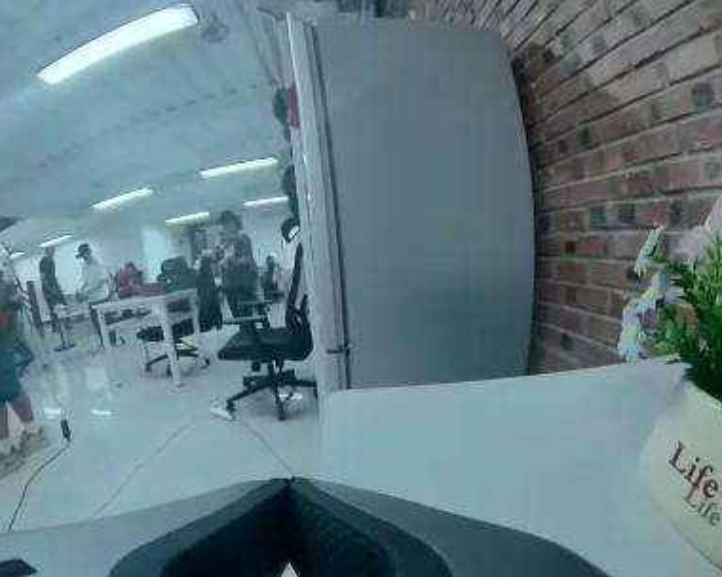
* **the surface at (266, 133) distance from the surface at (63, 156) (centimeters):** 260.6
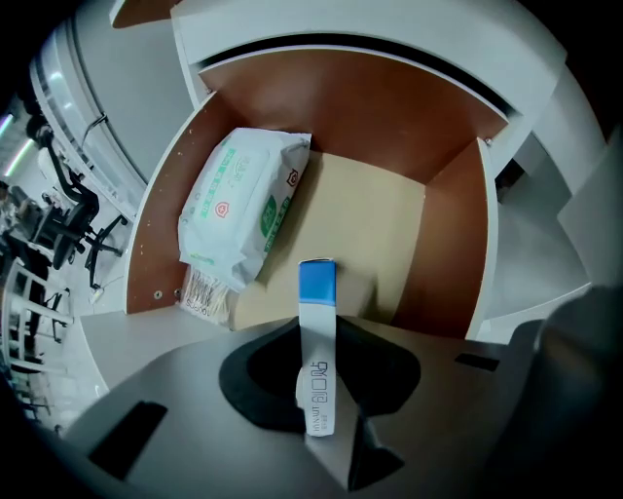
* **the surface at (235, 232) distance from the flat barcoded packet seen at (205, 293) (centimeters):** 10.1
